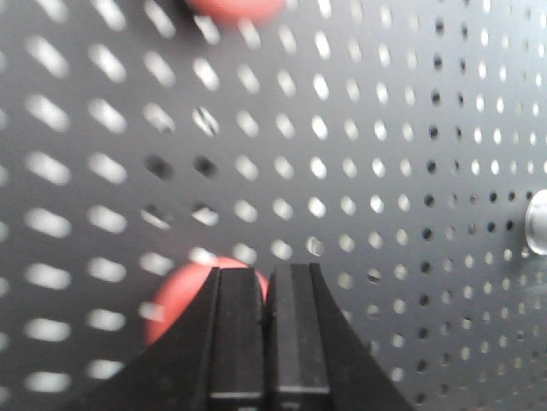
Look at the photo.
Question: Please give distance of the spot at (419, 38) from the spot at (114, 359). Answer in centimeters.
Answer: 17.7

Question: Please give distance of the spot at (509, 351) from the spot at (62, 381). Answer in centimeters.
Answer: 23.8

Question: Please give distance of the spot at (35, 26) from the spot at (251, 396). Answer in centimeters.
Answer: 11.3

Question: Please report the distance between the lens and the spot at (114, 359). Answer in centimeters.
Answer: 14.1

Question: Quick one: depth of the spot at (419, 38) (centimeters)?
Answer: 18.9

